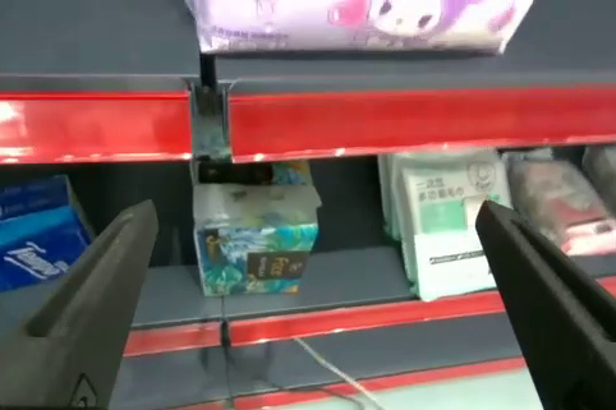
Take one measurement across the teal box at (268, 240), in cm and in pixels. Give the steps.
True size ≈ 13.6 cm
Opposite edges: (196, 240), (315, 240)
Apparent size = 315 − 196 = 119 px
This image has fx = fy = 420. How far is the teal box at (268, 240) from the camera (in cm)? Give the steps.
Depth = focal length × true size ÷ apparent size = 420 × 13.6 ÷ 119 = 48.0 cm
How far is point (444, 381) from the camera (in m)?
1.023
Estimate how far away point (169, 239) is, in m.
0.653
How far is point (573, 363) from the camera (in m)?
0.080
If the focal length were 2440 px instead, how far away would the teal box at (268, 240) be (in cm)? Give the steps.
Depth = focal length × true size ÷ apparent size = 2440 × 13.6 ÷ 119 = 278.9 cm
